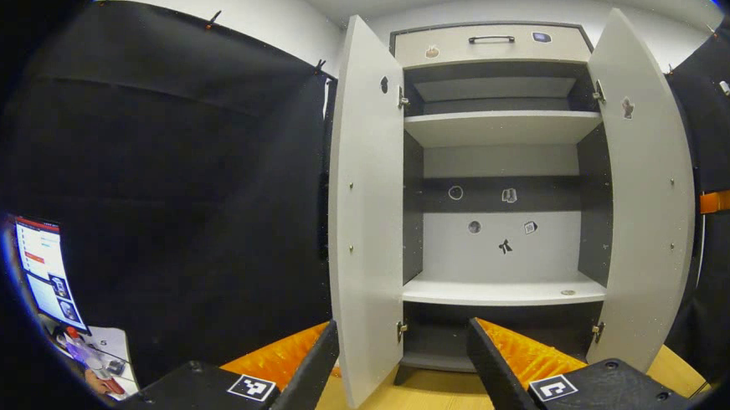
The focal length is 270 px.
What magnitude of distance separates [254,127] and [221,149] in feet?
0.565

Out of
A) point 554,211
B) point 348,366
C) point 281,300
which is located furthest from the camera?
point 281,300

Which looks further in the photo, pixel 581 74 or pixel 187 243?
pixel 187 243

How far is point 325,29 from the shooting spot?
1.579m

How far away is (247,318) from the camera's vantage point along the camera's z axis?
0.874 metres

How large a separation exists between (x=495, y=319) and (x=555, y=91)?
775 mm

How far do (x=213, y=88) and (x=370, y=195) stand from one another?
2.650ft

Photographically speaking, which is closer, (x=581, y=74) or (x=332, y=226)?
(x=332, y=226)

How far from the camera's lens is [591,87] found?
1.247 ft

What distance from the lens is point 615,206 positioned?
0.347 meters

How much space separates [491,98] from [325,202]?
2.833 ft

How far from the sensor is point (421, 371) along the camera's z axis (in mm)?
603

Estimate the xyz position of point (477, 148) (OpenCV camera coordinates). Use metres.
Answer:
(0.325, -0.190, 0.715)

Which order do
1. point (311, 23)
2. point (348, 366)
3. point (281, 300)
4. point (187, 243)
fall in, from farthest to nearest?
point (311, 23) → point (281, 300) → point (187, 243) → point (348, 366)

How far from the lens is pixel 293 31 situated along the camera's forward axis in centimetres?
133.9

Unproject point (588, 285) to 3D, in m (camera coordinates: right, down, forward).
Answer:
(0.499, 0.215, 0.426)

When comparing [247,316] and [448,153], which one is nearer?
[448,153]

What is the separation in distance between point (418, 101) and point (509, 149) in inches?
12.08

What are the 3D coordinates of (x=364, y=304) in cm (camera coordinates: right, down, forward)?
(-0.5, 17.3, 38.3)

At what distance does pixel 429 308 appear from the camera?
0.719m

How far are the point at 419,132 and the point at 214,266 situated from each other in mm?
815

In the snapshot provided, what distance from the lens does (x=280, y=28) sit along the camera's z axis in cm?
124.6

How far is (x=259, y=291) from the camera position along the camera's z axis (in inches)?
36.85
